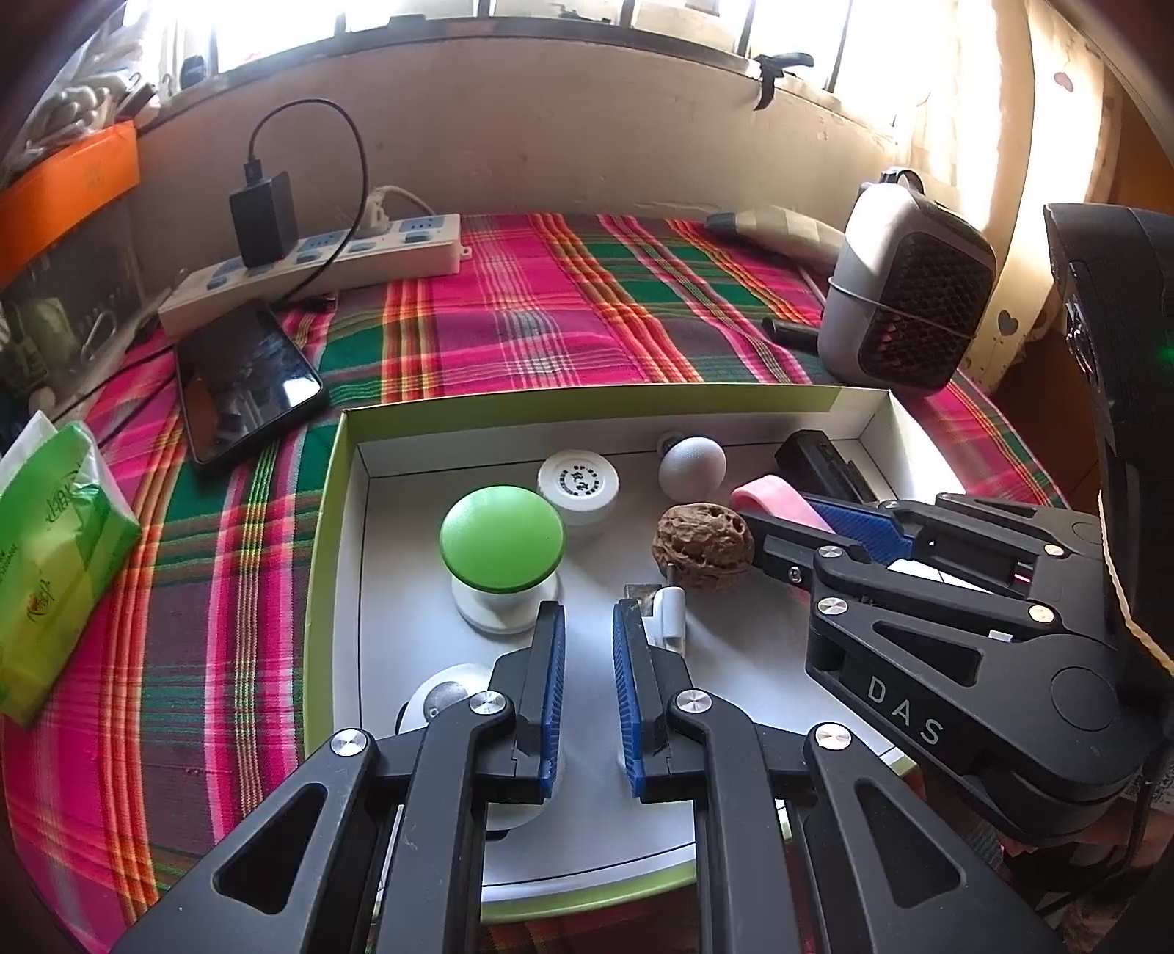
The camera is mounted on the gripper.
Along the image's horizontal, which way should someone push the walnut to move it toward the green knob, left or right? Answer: Left.
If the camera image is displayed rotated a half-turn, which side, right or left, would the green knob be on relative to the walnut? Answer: Right.
